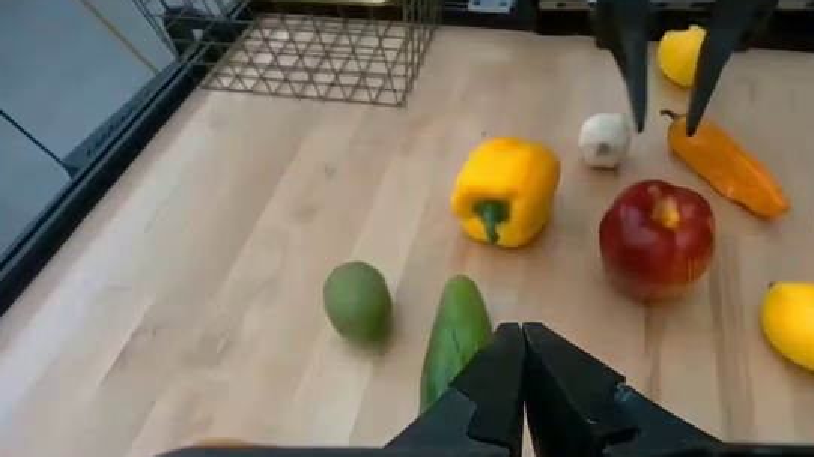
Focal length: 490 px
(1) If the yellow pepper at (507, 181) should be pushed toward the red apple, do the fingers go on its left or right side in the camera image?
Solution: left
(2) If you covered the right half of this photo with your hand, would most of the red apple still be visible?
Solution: no
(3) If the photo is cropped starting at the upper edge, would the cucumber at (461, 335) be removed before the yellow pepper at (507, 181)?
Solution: no
